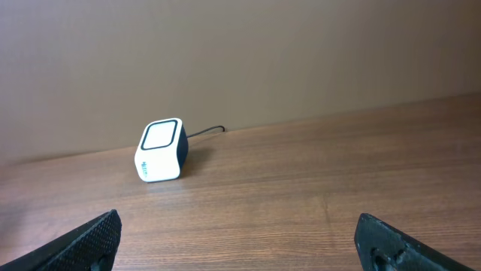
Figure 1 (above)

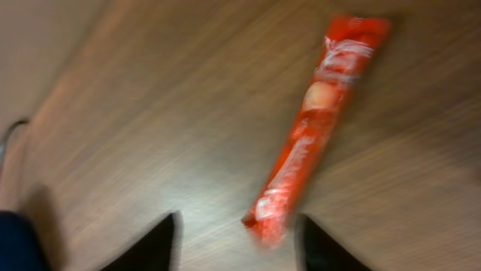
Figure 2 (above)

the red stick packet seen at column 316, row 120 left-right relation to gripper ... right
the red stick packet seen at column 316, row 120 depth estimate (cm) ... 15.5
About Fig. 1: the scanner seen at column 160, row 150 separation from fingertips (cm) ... 40.9
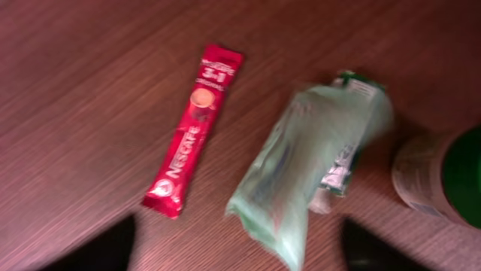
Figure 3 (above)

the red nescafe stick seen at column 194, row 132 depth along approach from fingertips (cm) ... 12.3
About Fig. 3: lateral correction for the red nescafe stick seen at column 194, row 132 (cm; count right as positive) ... -3.9
